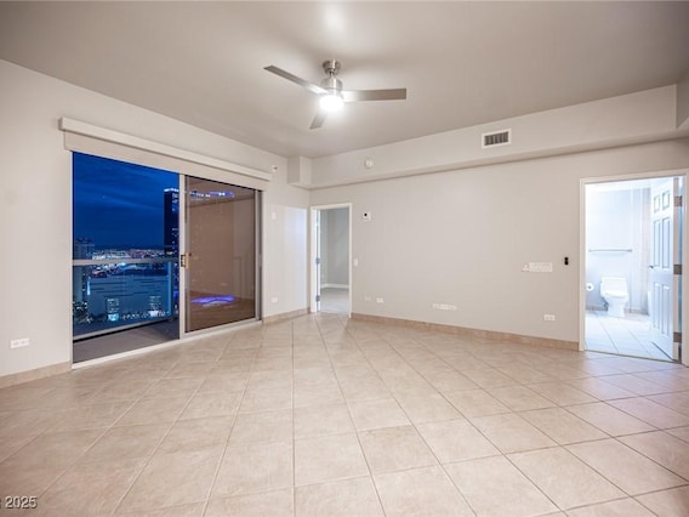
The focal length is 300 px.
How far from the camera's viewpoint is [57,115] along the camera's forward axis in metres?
3.21

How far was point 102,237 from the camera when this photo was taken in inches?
205

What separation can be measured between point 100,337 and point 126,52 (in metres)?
3.83

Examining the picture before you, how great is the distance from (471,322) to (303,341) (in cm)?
252

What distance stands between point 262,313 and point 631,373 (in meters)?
5.02

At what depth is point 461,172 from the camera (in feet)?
15.1

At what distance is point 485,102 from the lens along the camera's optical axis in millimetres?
3488

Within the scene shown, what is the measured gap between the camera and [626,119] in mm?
3217

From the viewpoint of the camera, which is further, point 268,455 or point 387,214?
point 387,214

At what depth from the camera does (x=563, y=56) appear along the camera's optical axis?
8.58 feet

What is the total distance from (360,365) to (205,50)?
11.1ft

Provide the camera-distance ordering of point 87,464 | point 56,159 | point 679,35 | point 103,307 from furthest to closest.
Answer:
point 103,307, point 56,159, point 679,35, point 87,464

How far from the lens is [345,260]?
10.5 metres

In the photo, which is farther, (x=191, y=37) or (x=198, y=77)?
(x=198, y=77)

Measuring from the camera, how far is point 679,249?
334 cm

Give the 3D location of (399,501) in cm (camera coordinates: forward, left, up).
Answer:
(151, -28, -122)

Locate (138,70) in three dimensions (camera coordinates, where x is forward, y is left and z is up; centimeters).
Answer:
(304, 198, 182)

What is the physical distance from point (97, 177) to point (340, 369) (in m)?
5.51

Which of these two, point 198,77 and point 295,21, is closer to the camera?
point 295,21

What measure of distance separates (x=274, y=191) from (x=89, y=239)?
9.06ft

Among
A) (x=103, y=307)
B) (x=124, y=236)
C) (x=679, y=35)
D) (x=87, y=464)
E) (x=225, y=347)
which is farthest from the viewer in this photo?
(x=124, y=236)

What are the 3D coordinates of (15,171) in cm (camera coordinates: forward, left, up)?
(296, 304, 80)

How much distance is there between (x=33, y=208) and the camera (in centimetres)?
306
